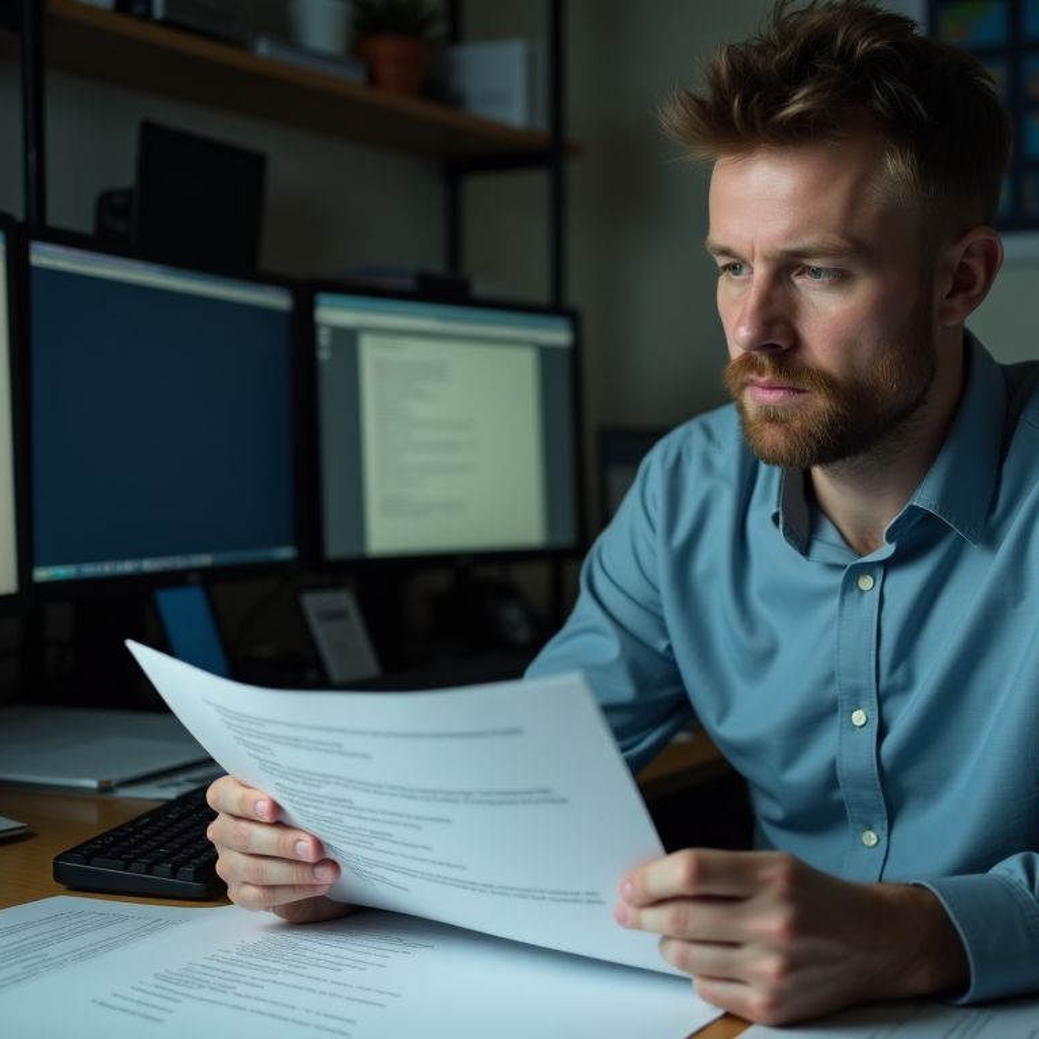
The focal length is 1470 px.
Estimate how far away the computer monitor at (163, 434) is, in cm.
158.4
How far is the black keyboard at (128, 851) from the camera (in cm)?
98.4
